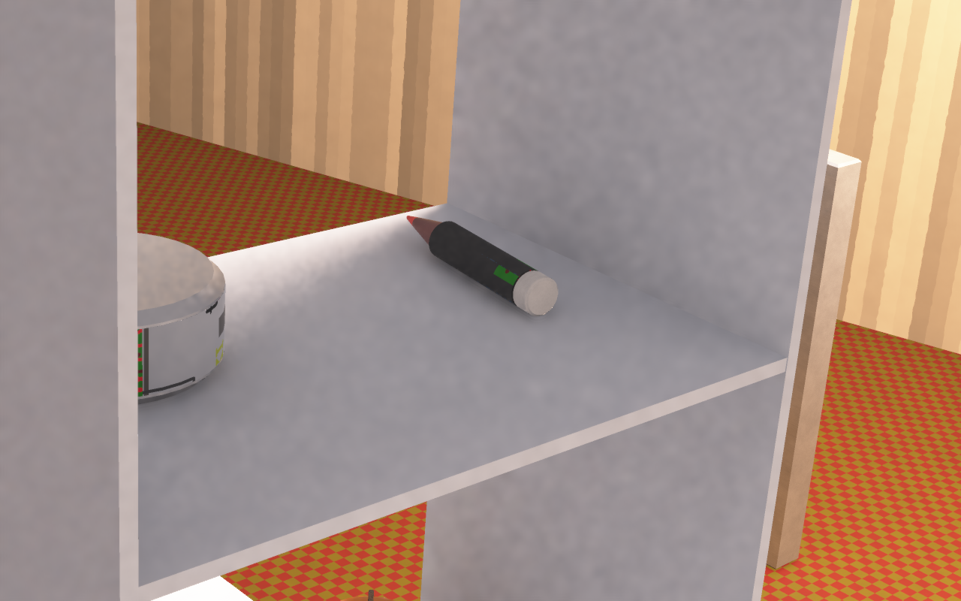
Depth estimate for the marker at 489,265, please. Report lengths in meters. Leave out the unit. 0.721
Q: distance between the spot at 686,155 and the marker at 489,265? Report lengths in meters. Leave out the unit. 0.090
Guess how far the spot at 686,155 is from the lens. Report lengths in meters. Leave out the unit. 0.706
